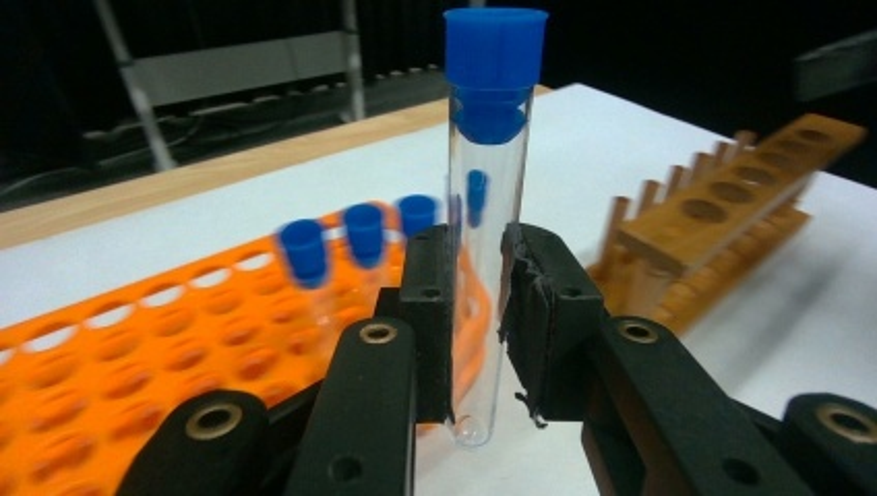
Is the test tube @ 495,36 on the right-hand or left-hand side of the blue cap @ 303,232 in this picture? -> right
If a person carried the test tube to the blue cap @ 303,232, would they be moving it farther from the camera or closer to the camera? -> farther
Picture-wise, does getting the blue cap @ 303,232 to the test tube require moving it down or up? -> up
